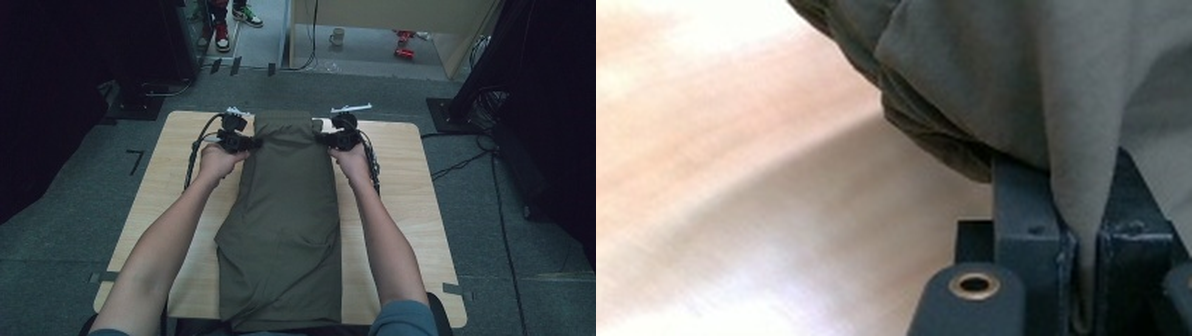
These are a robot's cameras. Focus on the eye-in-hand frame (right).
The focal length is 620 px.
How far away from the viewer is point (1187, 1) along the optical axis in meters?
0.100

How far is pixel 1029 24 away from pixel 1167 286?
1.60 inches

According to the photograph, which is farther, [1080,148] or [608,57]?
[608,57]

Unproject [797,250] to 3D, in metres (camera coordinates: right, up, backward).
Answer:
(-0.028, -0.025, -0.193)

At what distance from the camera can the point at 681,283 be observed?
187 mm

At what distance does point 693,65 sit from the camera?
0.217 meters

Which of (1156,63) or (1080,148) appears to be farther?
(1156,63)

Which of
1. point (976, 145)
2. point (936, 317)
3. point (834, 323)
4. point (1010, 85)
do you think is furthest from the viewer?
point (834, 323)

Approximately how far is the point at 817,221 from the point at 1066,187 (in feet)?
0.402

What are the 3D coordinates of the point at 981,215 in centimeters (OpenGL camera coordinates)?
(2.9, -1.6, -20.1)

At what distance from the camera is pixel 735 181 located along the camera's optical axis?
0.201m

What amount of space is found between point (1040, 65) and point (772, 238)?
12.7 centimetres

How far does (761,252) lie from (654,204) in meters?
0.035

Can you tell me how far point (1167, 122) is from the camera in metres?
0.144

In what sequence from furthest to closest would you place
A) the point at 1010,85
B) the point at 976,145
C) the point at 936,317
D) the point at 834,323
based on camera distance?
the point at 834,323
the point at 976,145
the point at 1010,85
the point at 936,317

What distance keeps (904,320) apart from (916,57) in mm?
109

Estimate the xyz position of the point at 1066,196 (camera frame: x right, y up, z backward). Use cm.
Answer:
(2.4, -0.4, -8.5)

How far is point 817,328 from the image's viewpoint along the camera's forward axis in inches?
7.20

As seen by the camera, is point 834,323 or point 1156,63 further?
point 834,323

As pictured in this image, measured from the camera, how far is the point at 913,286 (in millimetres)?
189

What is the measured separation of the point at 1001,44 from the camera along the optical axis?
89mm

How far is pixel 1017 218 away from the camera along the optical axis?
0.084 meters
